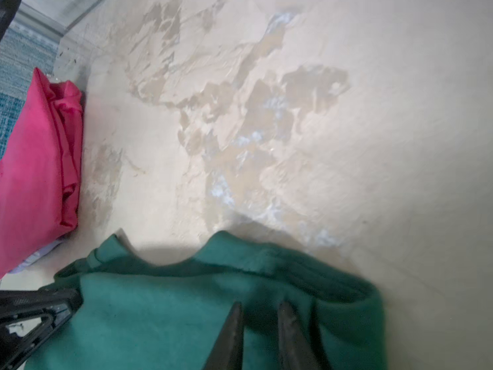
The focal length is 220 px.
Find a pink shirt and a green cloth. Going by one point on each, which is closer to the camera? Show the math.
Pink shirt: pixel (29, 177), depth ≈ 28.1 cm
Green cloth: pixel (153, 328), depth ≈ 13.8 cm
Comparison: 13.8 < 28.1
Closer to the camera: green cloth
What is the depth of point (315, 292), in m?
0.093
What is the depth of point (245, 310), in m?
0.105
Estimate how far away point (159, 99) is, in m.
0.199
